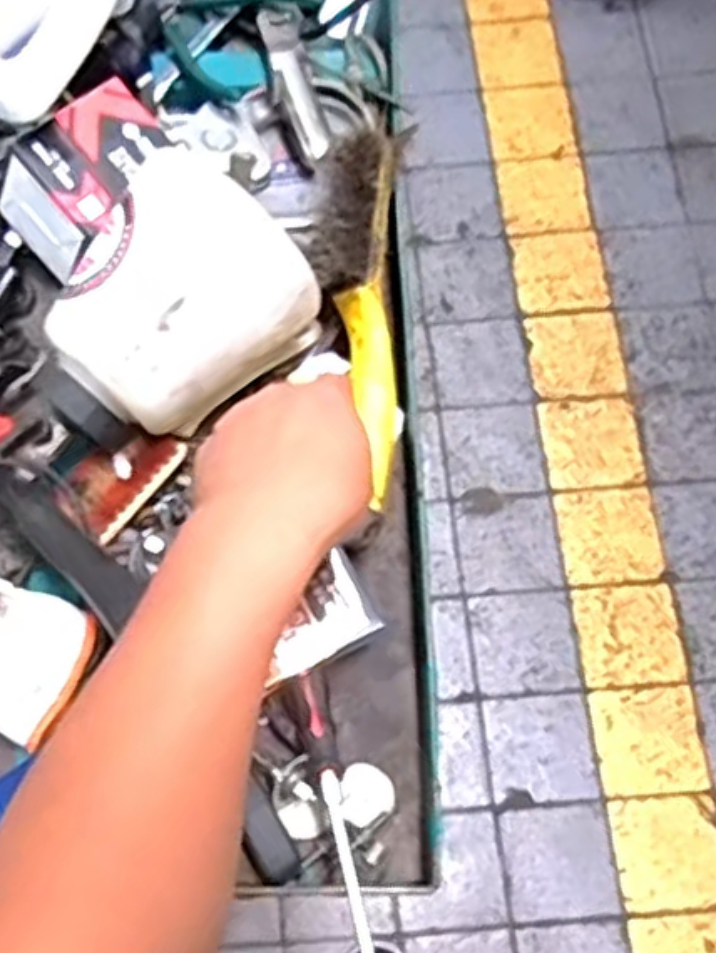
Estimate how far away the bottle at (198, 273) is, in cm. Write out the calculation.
Opposite edges: (85, 390), (267, 211)
True size ≈ 14.0 cm
Apparent size = √((267 - 85)² + (390 - 211)²) = 255 px
Focal length ≈ 1010 px
Depth = focal length × true size / apparent size = 1010 × 14.0 / 255 = 55.5 cm
